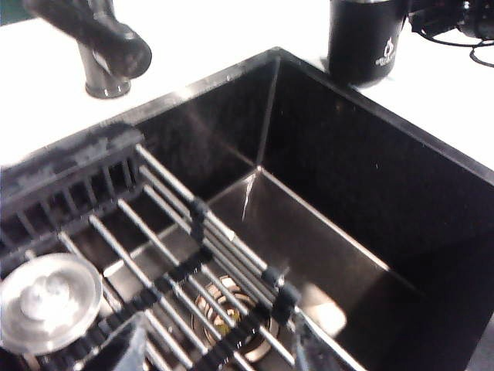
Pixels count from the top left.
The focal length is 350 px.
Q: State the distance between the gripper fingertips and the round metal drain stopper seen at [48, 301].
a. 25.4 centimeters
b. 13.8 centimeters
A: a.
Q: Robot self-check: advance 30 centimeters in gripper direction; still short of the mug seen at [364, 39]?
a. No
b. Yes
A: b.
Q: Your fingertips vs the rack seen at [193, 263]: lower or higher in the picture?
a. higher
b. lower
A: b.
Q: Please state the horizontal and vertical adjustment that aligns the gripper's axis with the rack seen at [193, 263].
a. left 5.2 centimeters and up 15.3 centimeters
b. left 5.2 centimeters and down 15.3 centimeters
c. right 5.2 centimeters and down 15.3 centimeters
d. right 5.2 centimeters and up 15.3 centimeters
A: b.
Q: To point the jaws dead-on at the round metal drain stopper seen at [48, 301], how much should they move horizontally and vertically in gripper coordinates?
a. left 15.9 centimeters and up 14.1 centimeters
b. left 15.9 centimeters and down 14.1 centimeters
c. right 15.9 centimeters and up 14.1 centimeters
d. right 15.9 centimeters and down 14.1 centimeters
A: b.
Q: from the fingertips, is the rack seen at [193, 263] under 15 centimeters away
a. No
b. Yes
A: a.
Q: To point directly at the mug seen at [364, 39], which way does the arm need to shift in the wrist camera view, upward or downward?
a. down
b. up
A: b.
